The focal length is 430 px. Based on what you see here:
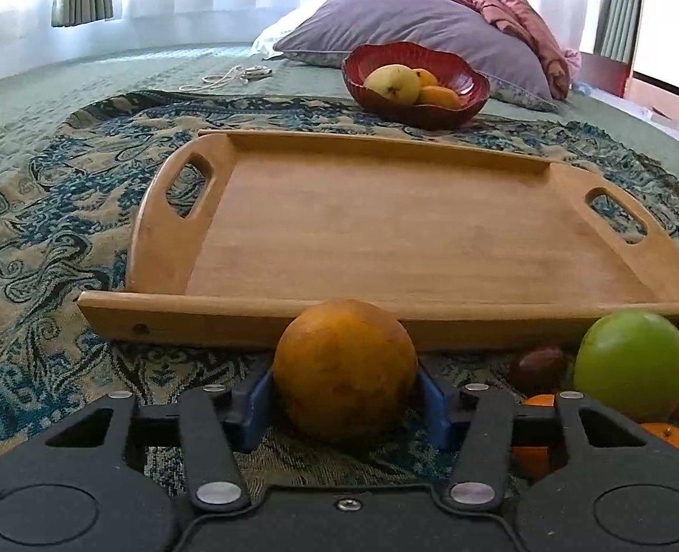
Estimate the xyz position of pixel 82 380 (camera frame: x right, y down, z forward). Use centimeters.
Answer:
(-11.4, 4.7, 16.3)

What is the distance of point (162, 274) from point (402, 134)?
1.181 feet

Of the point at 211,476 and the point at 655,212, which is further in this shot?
the point at 655,212

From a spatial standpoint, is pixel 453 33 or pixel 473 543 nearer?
pixel 473 543

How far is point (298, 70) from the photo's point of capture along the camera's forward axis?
89.4cm

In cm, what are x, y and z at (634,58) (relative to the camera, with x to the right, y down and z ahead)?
(124.2, -91.0, 133.2)

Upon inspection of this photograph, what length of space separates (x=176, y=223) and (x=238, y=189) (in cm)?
8.5

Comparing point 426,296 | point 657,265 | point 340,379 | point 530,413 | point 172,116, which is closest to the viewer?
point 530,413

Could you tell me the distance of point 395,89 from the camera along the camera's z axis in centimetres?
52.5

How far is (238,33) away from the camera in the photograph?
4.838 feet

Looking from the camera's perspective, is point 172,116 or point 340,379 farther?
point 172,116

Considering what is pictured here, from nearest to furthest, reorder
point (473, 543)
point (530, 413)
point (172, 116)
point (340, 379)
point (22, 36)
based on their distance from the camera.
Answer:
point (473, 543) → point (530, 413) → point (340, 379) → point (172, 116) → point (22, 36)

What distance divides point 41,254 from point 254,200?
0.157 meters

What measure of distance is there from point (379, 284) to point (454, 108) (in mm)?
431

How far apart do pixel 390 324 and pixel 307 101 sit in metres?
0.474

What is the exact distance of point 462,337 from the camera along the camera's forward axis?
0.191m

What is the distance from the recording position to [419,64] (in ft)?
2.068

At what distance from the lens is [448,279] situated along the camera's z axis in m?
0.243

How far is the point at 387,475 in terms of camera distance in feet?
0.470

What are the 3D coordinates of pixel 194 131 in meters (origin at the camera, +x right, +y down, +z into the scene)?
(-0.160, -0.158, 0.441)

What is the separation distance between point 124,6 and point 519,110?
156.1cm

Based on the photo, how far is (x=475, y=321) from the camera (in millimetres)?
186

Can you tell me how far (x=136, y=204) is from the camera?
0.280m
